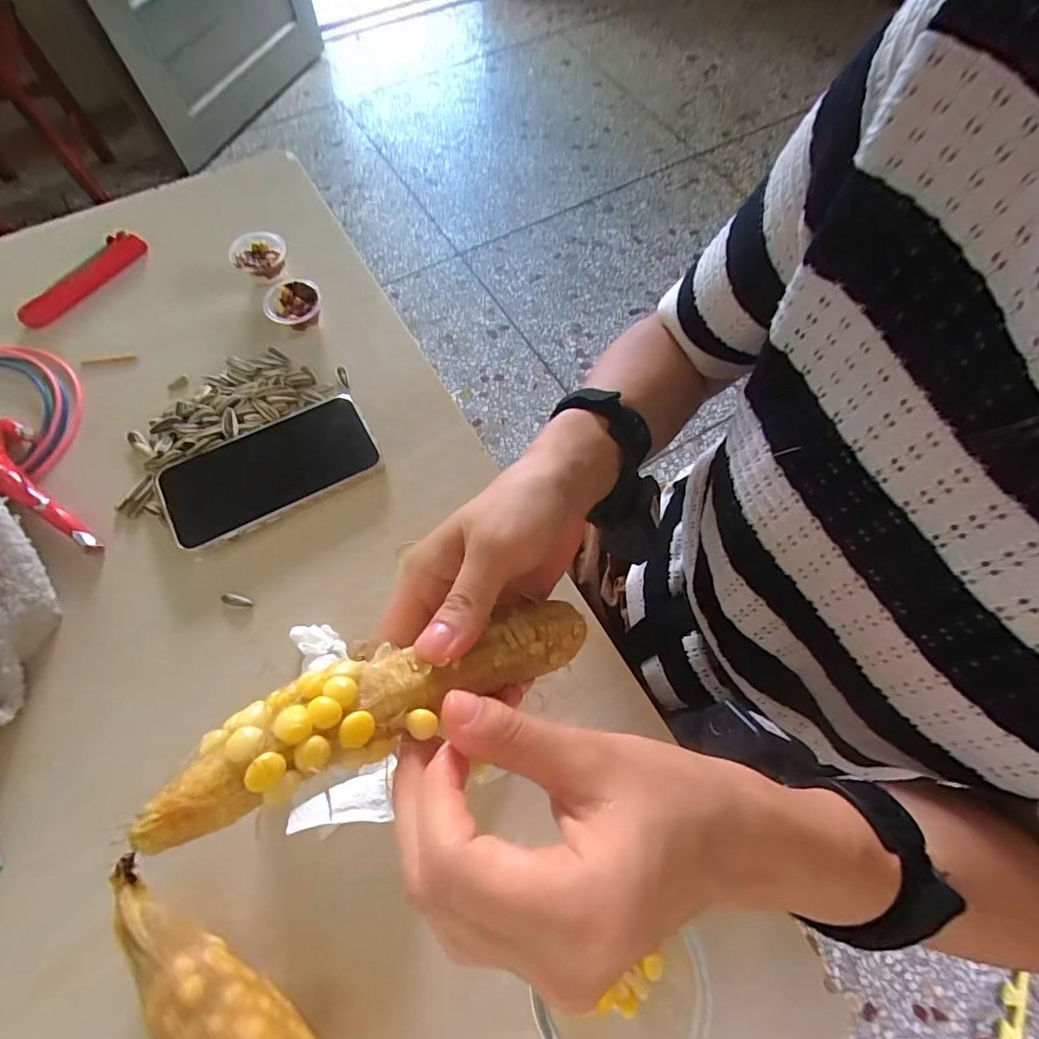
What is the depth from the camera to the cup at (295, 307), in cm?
39.1
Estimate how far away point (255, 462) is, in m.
0.341
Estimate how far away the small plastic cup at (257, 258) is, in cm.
40.3
